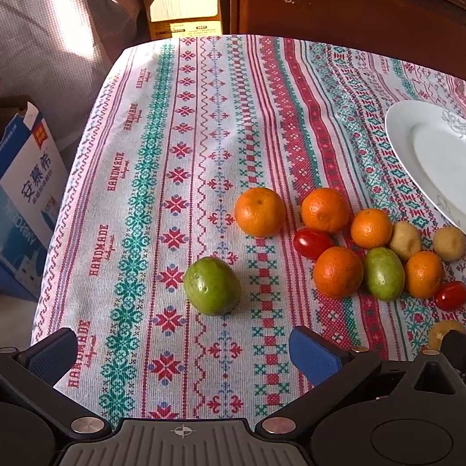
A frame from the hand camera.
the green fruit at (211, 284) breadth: 3 centimeters
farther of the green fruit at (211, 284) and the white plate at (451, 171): the white plate
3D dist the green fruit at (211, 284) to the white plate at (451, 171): 28 centimeters
